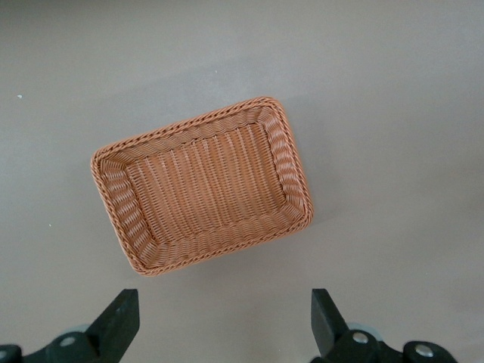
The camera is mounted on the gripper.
(1) Given the wrist camera frame, should the end effector be moved up or down to point directly at the basket located at 200,188?
Solution: For the jaws to point directly at the basket located at 200,188, the camera frame direction is up.
(2) How far forward must the end effector still travel before its fingertips draw even with the basket located at 200,188, in millimetres?
Solution: The fingertips would draw even with the basket located at 200,188 after a forward move of 400 mm.
(3) Looking at the image, is the basket located at 200,188 situated on the gripper's left or right?
Solution: With respect to the fingers, the basket located at 200,188 is located on the left.
